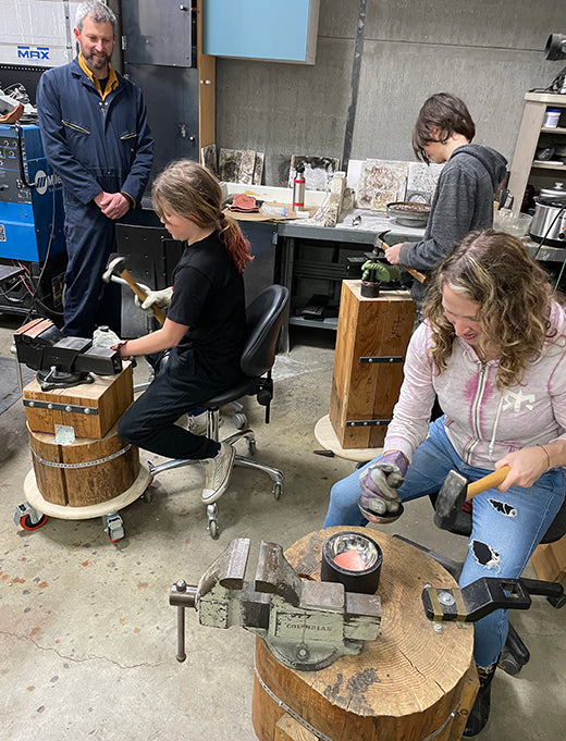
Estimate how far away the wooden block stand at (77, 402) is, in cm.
190.9
